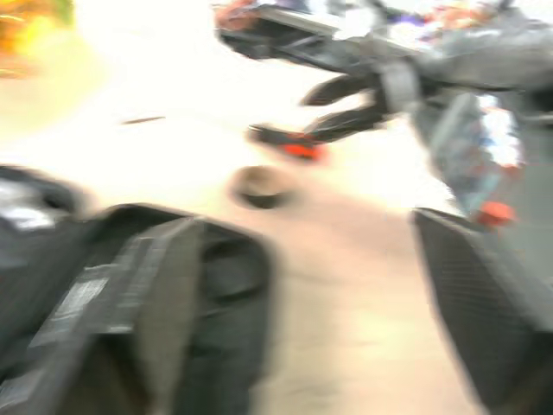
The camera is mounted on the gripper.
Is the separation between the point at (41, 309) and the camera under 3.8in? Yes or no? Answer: No.
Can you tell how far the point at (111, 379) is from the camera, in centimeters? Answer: 6.1
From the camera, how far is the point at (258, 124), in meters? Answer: 0.437
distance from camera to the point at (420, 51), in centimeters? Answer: 35.5
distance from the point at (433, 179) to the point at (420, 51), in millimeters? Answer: 158
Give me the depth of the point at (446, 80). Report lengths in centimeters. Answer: 34.2
